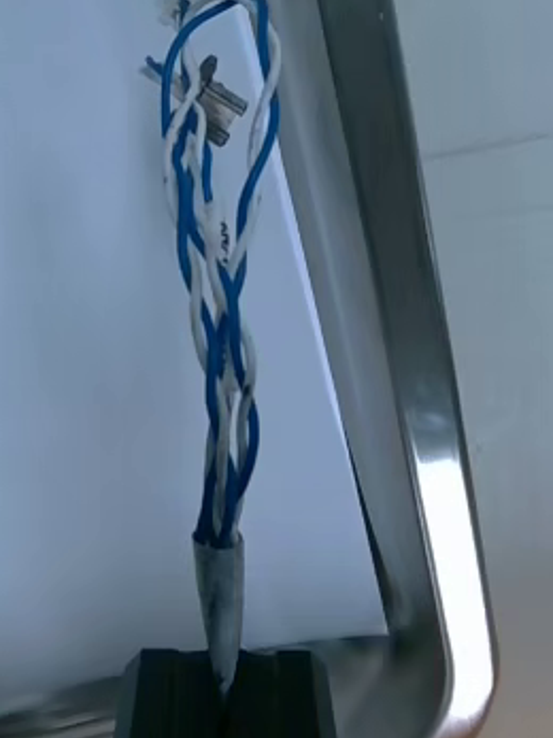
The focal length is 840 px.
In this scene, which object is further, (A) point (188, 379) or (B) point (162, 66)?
(A) point (188, 379)

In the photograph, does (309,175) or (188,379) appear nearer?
(309,175)

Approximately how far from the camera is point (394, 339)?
0.508ft

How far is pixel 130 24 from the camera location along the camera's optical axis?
15.5cm

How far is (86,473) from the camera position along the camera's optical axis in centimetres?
19.1

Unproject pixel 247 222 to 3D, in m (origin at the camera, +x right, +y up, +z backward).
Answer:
(-0.006, 0.030, -0.170)

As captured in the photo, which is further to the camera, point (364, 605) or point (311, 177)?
point (364, 605)

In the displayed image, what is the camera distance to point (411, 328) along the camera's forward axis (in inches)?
6.08

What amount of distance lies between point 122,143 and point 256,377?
58mm

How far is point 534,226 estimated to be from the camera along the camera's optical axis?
182 mm

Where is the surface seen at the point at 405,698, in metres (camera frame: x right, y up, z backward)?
(0.028, -0.072, -0.197)

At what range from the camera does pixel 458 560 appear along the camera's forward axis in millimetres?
174

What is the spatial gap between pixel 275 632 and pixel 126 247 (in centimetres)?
10.0

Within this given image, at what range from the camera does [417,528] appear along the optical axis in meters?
0.17

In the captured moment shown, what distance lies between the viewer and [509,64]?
0.17 metres

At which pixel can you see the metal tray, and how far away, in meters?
(349, 118), 0.139 meters

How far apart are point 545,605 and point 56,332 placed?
0.14m

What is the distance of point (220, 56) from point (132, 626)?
134mm
